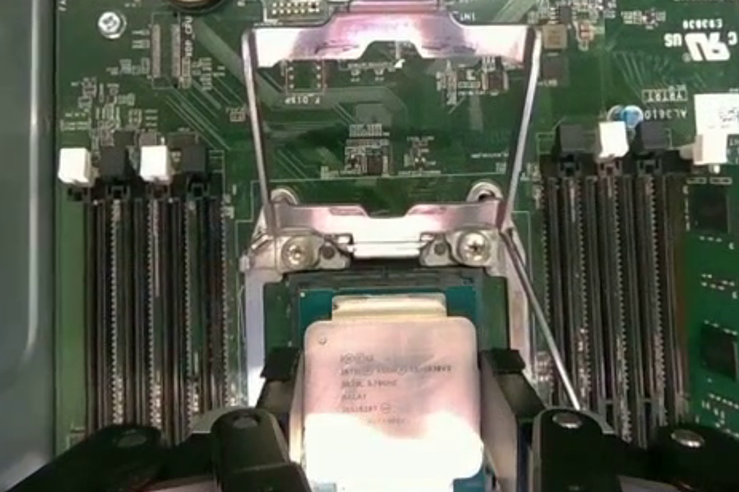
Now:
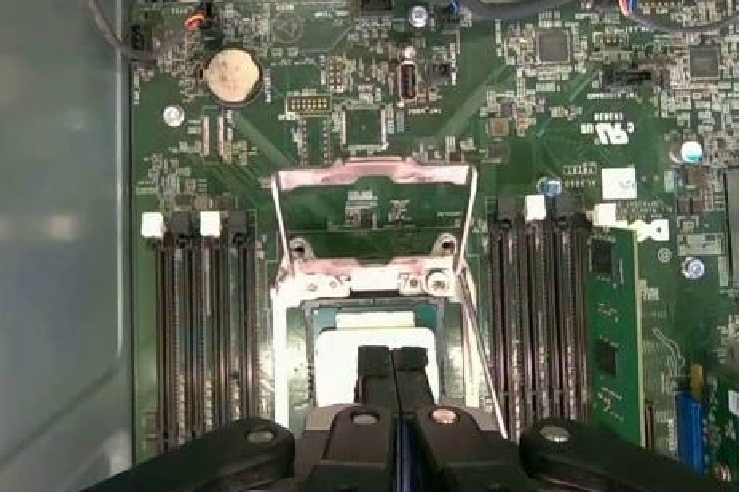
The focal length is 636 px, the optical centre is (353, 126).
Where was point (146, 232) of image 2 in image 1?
[65, 175]
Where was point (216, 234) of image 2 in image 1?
[163, 177]
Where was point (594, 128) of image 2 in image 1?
[683, 40]
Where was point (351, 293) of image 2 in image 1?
[354, 262]
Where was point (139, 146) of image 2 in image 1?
[66, 66]
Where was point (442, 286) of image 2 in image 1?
[481, 252]
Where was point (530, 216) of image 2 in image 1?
[605, 152]
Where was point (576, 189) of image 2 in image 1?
[661, 121]
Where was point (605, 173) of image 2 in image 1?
[700, 100]
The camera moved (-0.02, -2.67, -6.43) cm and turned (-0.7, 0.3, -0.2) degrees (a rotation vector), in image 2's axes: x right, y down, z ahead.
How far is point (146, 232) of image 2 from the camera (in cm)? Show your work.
In image 1: (65, 175)
Lens distortion: small
With the camera's turn undone = (65, 175) rotated by (0.7, -0.3, 0.2) degrees = (61, 166)
Shift in x = 61 - 146 = -85 px
Pixels from centre = 61 - 353 = -292 px
Depth = (focal length * move right - pixels from centre * move ahead) / shift = (636 * (-0.02) - (-292) * (-6.43)) / (-85) = (-12.72 - 1877.56) / (-85) = -1890.28 / (-85) = 22.2 cm
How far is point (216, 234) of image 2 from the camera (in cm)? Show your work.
In image 1: (163, 177)
Lens distortion: small
With the camera's turn undone = (163, 177) rotated by (0.7, -0.3, 0.2) degrees = (159, 169)
Shift in y = 169 - 234 = -65 px
Pixels from centre = 169 - 126 = 43 px
Depth = (focal length * move down - pixels from centre * move ahead) / shift = (636 * (-2.67) - 43 * (-6.43)) / (-65) = (-1698.12 - (-276.49)) / (-65) = -1421.63 / (-65) = 21.9 cm
